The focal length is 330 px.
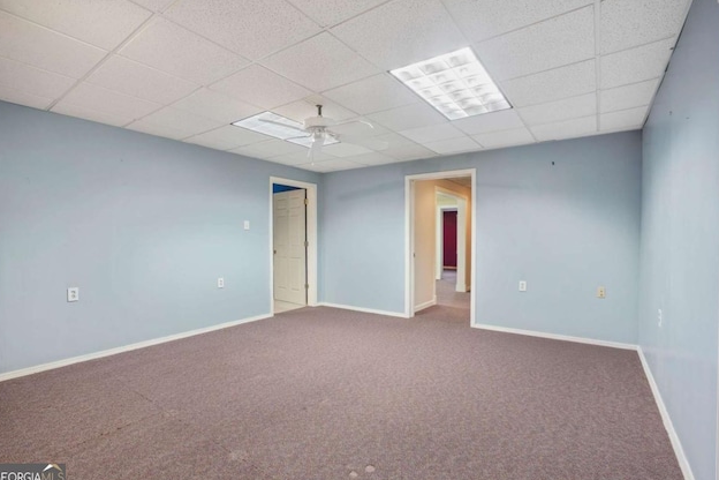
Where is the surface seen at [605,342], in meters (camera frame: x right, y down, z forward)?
(2.77, 1.15, 3.75)

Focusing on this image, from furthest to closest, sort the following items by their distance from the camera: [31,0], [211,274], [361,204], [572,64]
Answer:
1. [361,204]
2. [211,274]
3. [572,64]
4. [31,0]

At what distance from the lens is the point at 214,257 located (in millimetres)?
4409

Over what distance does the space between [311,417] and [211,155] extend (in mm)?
3516

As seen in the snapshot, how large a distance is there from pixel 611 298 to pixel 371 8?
3.88 meters

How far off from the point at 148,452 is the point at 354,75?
2.68m

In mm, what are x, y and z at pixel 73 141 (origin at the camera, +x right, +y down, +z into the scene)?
(-2745, -945, 3217)

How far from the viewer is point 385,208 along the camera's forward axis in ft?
17.5

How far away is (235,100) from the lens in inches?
111

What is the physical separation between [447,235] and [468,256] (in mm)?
4971

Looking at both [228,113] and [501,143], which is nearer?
[228,113]

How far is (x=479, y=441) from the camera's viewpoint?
200 cm

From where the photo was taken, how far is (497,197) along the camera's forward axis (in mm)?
4426

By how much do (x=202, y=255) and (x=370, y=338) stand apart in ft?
7.78

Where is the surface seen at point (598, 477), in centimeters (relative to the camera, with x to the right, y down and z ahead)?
(123, 121, 170)

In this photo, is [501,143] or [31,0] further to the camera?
[501,143]

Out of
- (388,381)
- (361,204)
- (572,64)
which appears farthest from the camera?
(361,204)

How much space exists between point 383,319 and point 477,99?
331 cm

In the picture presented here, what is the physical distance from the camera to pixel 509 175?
4321 millimetres

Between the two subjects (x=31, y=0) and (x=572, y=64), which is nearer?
(x=31, y=0)

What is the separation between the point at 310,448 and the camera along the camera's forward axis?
1.94 metres

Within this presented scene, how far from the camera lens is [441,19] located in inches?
69.3

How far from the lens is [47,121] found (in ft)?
10.1
